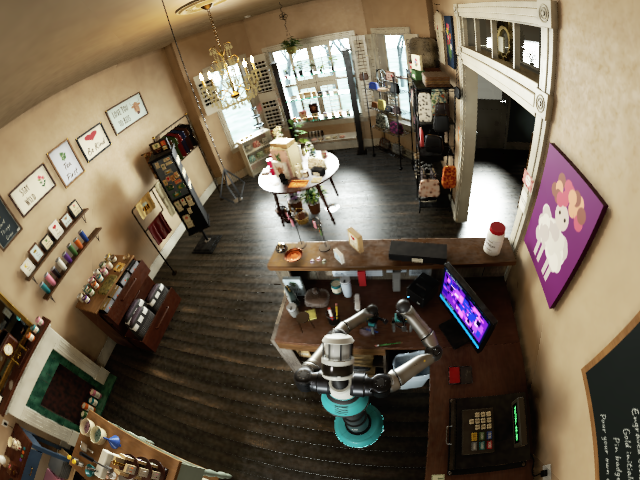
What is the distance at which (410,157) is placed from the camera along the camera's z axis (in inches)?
199.81

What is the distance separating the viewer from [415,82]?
2.980m

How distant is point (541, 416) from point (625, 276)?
36.14 inches

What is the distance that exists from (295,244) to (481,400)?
1.550 meters

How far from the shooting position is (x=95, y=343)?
112.54 inches

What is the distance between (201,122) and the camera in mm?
4795

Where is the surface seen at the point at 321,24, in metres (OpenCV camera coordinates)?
(0.027, -3.833, 4.185)

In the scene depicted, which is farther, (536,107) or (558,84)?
(536,107)

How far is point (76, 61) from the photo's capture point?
4.877 feet

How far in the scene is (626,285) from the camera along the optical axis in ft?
1.865

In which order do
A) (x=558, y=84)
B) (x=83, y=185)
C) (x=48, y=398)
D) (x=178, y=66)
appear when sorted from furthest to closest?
(x=178, y=66), (x=83, y=185), (x=48, y=398), (x=558, y=84)

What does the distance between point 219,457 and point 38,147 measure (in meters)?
3.827

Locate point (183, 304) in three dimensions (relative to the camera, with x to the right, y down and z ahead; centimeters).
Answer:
(-182.7, 86.3, 353.3)

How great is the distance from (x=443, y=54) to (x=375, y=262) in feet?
9.698

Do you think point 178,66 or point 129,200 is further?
point 178,66

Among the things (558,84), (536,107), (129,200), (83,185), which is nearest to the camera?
(558,84)

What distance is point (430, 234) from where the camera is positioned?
3578 millimetres

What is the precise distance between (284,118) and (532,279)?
5.435 m

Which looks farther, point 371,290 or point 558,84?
point 371,290

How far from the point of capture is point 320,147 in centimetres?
598.1

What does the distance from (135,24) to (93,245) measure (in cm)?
276.9

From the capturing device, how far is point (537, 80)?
1.063 m

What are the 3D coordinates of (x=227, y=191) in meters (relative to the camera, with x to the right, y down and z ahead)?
(-1.851, -0.971, 5.564)
